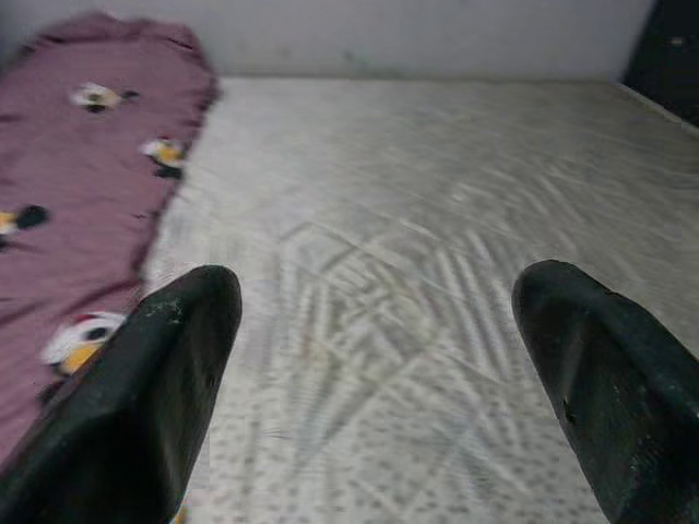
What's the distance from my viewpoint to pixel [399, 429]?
about 45.1 centimeters
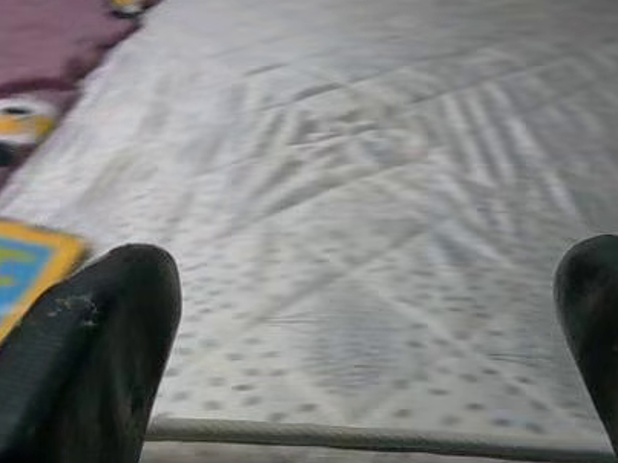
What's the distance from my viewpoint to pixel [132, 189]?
about 54.1 centimeters
